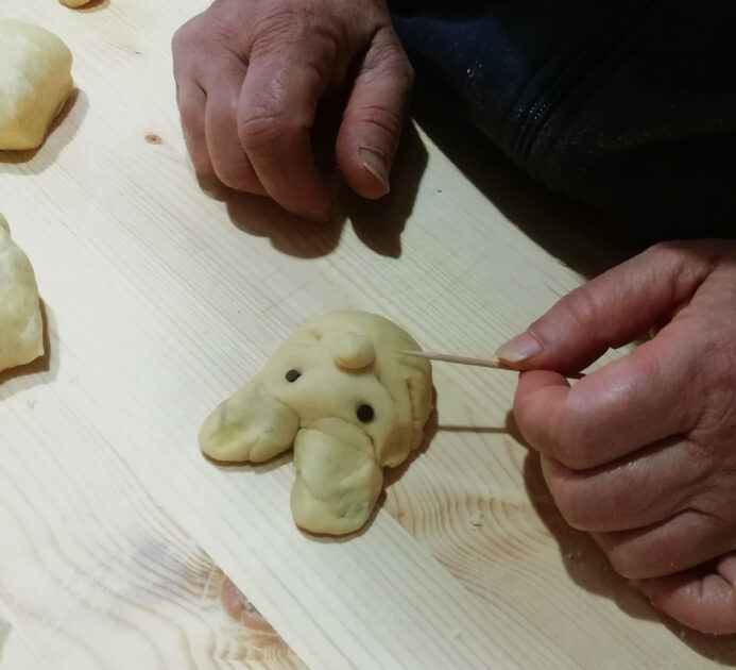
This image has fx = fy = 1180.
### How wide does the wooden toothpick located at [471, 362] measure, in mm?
2 mm.

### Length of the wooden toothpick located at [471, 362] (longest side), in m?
0.064 m.

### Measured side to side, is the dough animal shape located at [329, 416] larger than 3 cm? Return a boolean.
True

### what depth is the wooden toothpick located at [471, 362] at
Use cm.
41.5 cm.

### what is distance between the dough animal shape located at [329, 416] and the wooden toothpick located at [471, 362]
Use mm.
53 mm.

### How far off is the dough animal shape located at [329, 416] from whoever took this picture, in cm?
40.6 cm.

